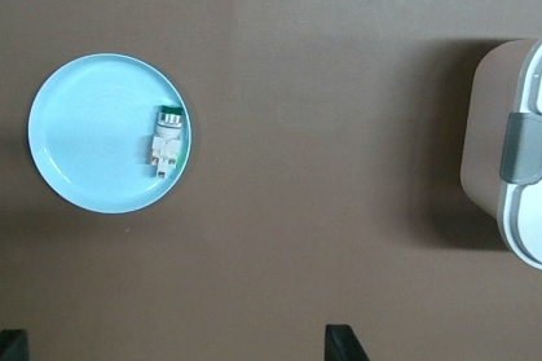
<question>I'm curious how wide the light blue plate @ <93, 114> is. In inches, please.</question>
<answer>I'd say 7.3 inches.</answer>
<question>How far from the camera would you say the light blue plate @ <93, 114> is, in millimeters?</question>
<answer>581 millimeters, roughly.</answer>
